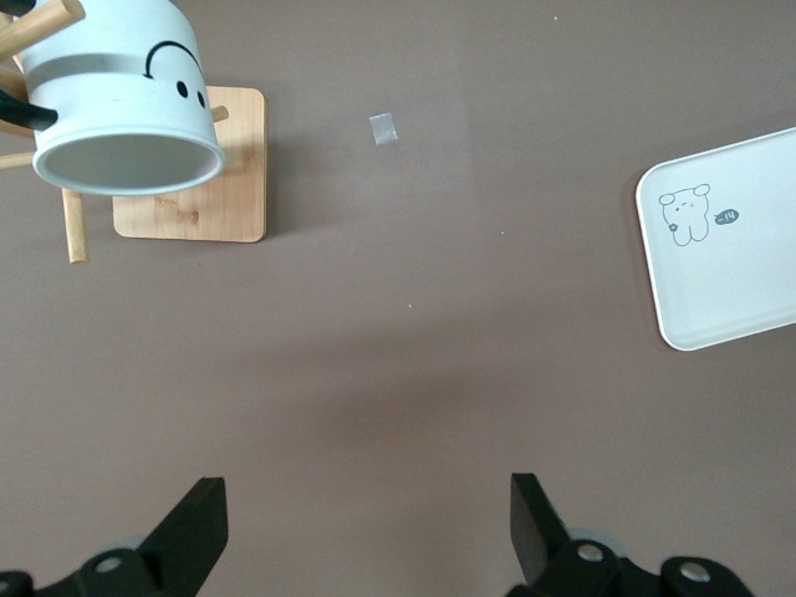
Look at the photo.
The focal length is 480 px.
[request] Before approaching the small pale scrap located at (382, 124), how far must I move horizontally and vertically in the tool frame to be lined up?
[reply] Left: 0.4 in / up: 8.8 in.
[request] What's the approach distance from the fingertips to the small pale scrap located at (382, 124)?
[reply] About 14.8 in.
